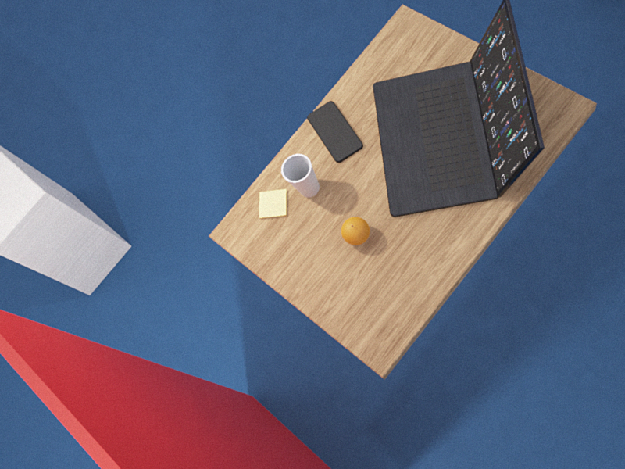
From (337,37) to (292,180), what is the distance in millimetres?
1566

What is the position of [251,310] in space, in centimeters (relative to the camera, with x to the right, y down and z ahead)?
(-22.9, 28.4, 250.5)

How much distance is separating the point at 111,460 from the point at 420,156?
886 millimetres

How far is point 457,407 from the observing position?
2.196 meters

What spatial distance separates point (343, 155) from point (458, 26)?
141.6 centimetres

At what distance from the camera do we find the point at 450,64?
1.550m

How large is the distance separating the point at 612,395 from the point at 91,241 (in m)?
1.882

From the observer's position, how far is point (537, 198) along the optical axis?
7.741 ft

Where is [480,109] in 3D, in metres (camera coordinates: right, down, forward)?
(0.368, -0.276, 1.477)

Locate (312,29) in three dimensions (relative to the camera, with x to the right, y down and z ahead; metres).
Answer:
(-0.002, -0.875, 2.869)

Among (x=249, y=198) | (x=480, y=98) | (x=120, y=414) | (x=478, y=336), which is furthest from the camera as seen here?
(x=478, y=336)

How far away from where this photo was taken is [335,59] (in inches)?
109.66

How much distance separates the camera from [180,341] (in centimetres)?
254.0

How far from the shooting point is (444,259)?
4.588ft

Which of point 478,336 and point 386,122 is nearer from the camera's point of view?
point 386,122

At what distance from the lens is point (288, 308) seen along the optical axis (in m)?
2.469

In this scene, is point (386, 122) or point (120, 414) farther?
point (386, 122)

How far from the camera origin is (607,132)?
93.46 inches

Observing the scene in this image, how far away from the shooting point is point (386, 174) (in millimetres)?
1486

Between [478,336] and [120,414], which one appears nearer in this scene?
[120,414]

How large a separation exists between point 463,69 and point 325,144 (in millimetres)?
355

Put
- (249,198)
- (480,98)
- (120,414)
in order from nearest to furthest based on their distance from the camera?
(120,414)
(480,98)
(249,198)

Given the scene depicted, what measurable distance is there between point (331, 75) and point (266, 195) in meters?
1.347
